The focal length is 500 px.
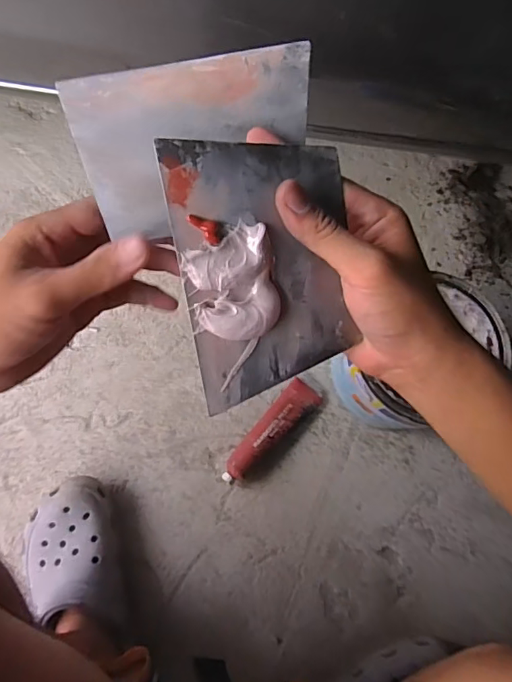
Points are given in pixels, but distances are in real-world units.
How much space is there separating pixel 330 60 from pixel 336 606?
2.756 ft

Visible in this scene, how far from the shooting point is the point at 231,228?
254 mm

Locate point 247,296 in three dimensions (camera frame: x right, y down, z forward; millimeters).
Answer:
(-5, -25, 263)

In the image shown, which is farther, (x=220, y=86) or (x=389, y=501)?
(x=389, y=501)

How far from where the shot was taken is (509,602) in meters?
0.685

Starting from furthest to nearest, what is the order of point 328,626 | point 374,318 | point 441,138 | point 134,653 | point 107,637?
point 328,626
point 107,637
point 134,653
point 441,138
point 374,318

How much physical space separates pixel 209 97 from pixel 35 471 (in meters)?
0.608

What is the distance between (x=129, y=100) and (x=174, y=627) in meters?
0.637

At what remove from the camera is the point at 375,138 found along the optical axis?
0.484 metres

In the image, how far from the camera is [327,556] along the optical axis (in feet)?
2.279

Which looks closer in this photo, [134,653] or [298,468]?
[134,653]

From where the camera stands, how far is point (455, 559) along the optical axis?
0.697m

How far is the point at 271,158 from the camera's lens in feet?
0.826

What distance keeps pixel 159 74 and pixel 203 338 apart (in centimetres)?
15.3

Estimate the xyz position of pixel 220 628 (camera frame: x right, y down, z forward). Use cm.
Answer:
(-4.4, 35.1, 67.8)

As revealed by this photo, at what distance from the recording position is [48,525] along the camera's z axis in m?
0.660

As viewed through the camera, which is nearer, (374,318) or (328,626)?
(374,318)

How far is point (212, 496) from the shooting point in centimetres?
71.1

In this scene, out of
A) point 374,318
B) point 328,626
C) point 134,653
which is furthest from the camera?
point 328,626

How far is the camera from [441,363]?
0.271m

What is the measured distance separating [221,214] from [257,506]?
0.537 metres

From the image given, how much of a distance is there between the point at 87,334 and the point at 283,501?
36.8 cm

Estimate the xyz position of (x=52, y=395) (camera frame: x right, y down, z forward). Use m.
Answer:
(-0.291, 0.074, 0.729)
